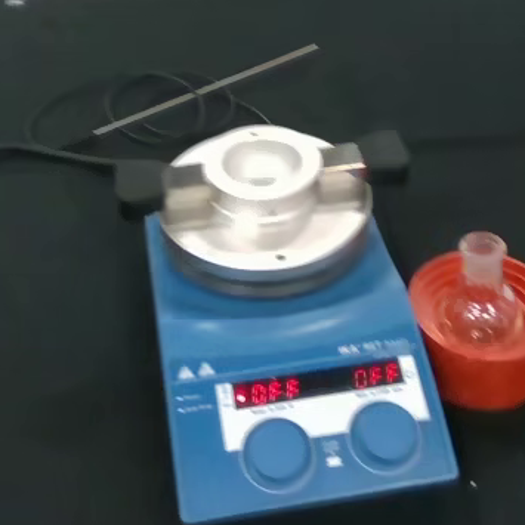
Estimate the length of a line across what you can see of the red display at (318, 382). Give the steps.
Real size ≈ 9.9 cm
Endpoints: (235, 396), (400, 369)
Apparent size = sqrt((400 - 235)^2 + (396 - 369)^2) = 167 px
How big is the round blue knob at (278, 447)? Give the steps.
Real size ≈ 3.8 cm
Endpoints: (278, 419), (278, 488)
Apparent size = 488 - 419 = 69 px
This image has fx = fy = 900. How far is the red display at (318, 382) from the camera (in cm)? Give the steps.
Distance = focal length * real size / apparent size = 900 * 9.9 / 167 = 53.4 cm
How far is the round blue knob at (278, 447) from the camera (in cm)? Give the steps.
Distance = focal length * real size / apparent size = 900 * 3.8 / 69 = 49.6 cm
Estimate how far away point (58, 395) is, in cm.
59.1
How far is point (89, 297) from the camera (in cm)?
65.6
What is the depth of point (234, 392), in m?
0.530
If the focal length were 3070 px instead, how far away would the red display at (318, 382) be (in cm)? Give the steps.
Distance = focal length * real size / apparent size = 3070 * 9.9 / 167 = 182.0 cm
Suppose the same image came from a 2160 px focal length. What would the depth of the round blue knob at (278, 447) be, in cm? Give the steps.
Distance = focal length * real size / apparent size = 2160 * 3.8 / 69 = 119.0 cm
